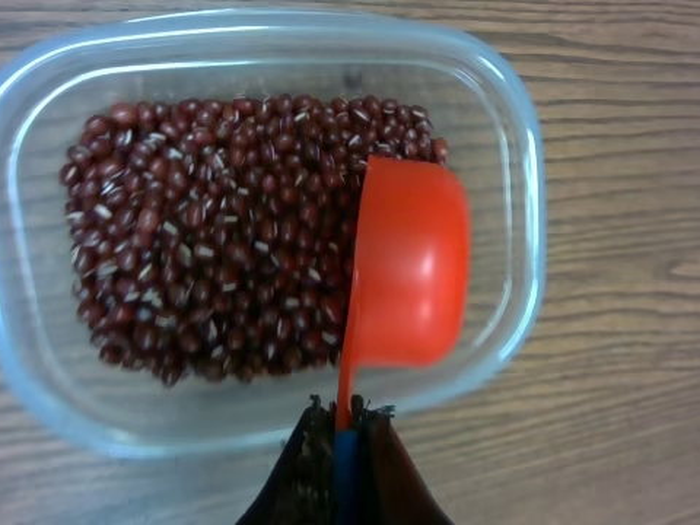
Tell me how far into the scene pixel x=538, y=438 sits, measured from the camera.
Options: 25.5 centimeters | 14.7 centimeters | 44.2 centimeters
25.5 centimeters
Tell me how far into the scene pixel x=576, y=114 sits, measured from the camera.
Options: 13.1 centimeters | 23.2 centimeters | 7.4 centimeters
23.2 centimeters
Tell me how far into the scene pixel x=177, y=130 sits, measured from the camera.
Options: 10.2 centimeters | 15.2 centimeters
15.2 centimeters
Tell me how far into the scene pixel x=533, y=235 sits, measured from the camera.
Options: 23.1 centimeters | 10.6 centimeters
23.1 centimeters
